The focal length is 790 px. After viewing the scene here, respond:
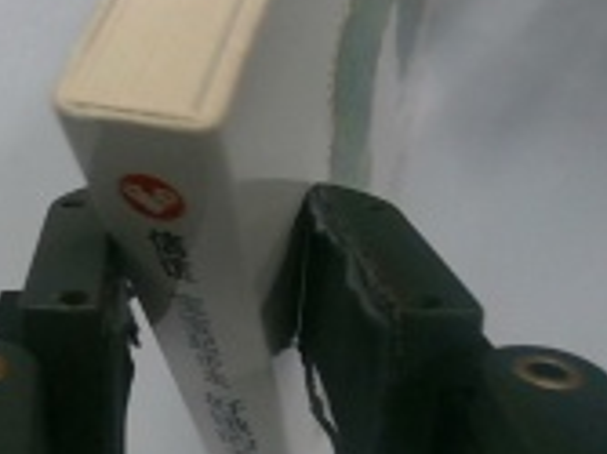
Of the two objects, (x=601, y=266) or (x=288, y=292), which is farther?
(x=601, y=266)

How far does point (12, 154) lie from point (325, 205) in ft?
0.464

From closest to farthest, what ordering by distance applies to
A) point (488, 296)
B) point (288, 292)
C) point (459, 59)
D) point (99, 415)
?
1. point (99, 415)
2. point (288, 292)
3. point (488, 296)
4. point (459, 59)

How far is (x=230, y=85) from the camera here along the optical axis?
0.236ft

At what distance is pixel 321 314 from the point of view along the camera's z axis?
0.322 ft

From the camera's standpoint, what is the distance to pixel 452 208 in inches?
8.87

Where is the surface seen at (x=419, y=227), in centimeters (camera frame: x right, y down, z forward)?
(3.0, 0.0, 22.0)

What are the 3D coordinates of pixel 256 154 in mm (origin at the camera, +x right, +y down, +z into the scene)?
(-5, -7, 81)

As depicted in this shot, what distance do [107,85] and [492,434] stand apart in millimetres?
47

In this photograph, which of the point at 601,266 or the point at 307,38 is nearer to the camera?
the point at 307,38

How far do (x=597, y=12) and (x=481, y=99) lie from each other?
5.9cm

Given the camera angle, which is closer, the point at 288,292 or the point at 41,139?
the point at 288,292

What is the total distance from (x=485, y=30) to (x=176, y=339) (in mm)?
197

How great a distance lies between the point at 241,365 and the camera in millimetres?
101

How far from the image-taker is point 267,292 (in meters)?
0.093

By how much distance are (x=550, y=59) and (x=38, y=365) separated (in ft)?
0.730

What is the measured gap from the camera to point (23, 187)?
0.209 m

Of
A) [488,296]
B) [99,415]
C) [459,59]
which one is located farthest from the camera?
[459,59]

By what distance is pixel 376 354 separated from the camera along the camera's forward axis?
0.081 metres

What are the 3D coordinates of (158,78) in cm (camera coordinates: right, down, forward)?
(-1.3, -1.4, 7.2)

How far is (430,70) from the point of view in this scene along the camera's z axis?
0.253 m

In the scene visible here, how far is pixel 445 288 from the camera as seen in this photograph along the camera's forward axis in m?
0.084

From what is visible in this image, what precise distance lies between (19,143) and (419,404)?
0.169m
